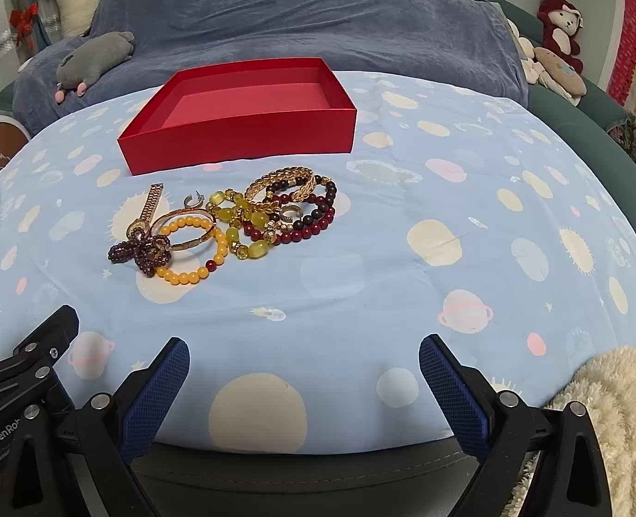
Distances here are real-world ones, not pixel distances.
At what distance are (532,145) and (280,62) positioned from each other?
0.450 meters

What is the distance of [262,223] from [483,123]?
1.377 feet

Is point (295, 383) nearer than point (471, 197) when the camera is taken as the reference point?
Yes

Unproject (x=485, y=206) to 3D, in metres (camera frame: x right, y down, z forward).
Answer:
(0.166, -0.051, 0.245)

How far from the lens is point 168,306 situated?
0.169 m

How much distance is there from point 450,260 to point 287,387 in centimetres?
14.7

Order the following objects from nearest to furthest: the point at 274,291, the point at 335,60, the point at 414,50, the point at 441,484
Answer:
the point at 441,484 → the point at 274,291 → the point at 335,60 → the point at 414,50

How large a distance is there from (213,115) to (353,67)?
70.3cm

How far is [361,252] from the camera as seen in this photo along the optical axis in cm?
20.3

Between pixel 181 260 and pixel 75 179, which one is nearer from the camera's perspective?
pixel 181 260

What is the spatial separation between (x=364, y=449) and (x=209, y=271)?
14.9 centimetres

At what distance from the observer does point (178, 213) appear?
8.69 inches

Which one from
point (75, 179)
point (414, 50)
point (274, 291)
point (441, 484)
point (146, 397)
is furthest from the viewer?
point (414, 50)

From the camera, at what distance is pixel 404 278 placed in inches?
7.52

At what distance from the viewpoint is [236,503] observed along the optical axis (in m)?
0.098

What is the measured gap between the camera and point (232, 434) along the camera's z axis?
12.5 cm

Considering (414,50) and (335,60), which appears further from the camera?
(414,50)

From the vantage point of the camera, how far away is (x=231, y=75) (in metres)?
0.385

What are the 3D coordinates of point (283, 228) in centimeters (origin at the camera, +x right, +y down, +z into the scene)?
(-2.5, -2.2, 20.6)

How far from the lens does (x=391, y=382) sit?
0.147m

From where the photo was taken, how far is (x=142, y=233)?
0.648ft

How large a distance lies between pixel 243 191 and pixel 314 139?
0.287ft

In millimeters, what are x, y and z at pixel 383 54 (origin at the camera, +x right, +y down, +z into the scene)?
(244, -729, 816)
